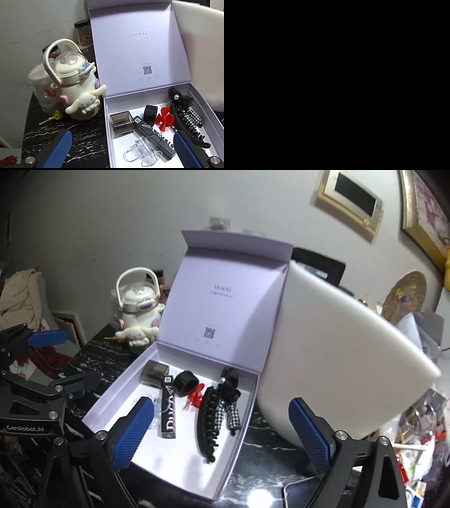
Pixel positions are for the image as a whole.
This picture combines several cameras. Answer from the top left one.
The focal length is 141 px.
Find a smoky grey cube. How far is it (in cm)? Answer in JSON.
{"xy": [122, 124], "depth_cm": 28.6}
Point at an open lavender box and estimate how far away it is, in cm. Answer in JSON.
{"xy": [223, 129], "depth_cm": 21.8}
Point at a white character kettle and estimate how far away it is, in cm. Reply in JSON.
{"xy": [73, 85], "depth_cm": 27.2}
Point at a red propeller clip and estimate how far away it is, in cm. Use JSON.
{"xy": [164, 121], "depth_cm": 29.2}
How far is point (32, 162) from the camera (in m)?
0.066
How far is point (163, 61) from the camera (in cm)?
32.2
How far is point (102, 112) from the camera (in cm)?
36.4
